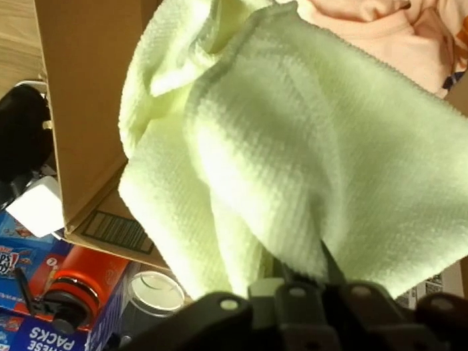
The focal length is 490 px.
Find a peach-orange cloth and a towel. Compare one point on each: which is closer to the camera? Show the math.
Peach-orange cloth: pixel (404, 9), depth ≈ 49.1 cm
Towel: pixel (294, 150), depth ≈ 16.0 cm
Comparison: 16.0 < 49.1
Answer: towel
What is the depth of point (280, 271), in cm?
14.7
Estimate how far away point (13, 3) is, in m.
0.646
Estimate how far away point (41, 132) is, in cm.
71.9
